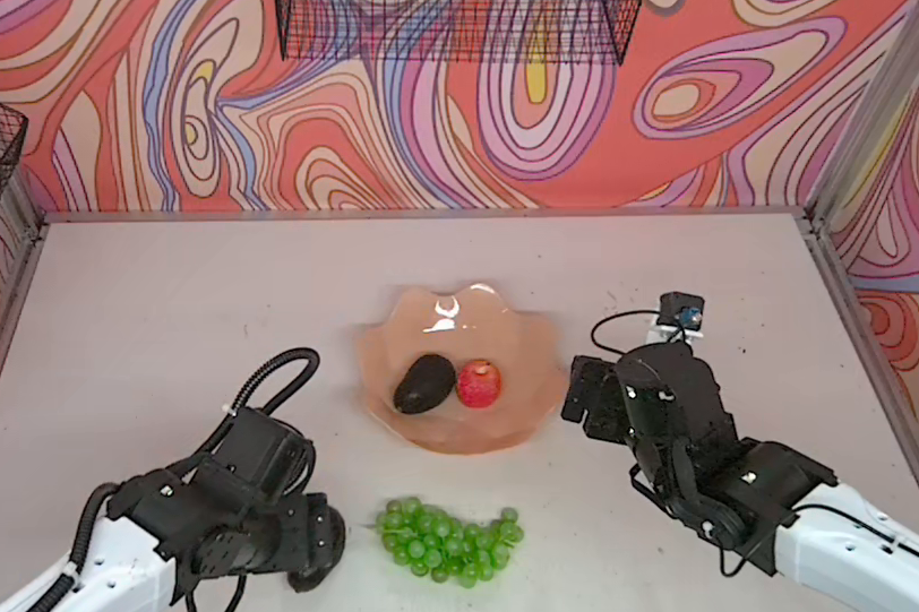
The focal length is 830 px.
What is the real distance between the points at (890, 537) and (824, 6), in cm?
76.4
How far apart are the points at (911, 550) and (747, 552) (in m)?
0.10
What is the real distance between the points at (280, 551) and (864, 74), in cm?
97.3
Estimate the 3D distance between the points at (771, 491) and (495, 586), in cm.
37.9
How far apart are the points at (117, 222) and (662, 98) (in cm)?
80.8
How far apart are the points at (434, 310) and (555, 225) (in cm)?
29.4
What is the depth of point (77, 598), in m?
0.50
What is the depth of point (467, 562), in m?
0.87
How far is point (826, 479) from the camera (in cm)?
57.4
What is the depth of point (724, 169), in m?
1.25
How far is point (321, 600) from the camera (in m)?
0.87
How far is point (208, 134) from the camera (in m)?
1.17
